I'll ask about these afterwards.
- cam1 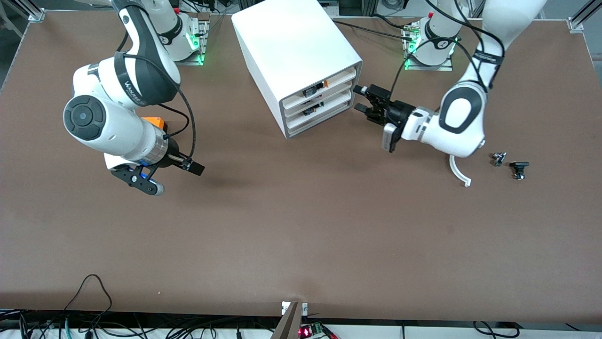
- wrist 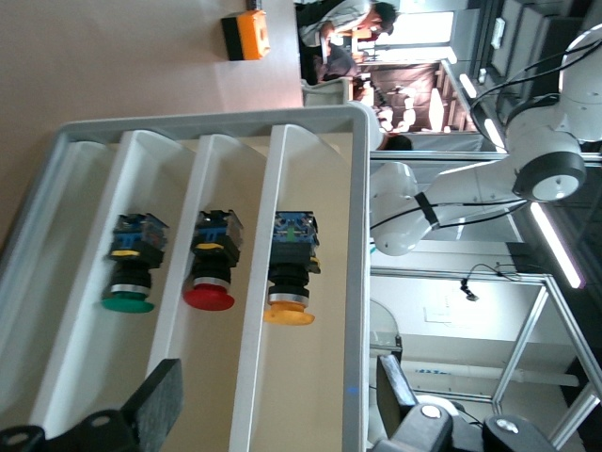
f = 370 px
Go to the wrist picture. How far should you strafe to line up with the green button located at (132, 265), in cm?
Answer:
left 12.8
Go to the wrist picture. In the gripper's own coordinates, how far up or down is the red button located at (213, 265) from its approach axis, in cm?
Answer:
up 2.5
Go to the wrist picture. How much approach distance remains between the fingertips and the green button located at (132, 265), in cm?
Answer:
13.1
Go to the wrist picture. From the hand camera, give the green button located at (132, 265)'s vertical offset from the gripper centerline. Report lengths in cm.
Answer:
up 2.3
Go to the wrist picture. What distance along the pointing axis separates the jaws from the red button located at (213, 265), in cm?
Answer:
12.0
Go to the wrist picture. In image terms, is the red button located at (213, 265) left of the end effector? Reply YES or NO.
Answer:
YES.
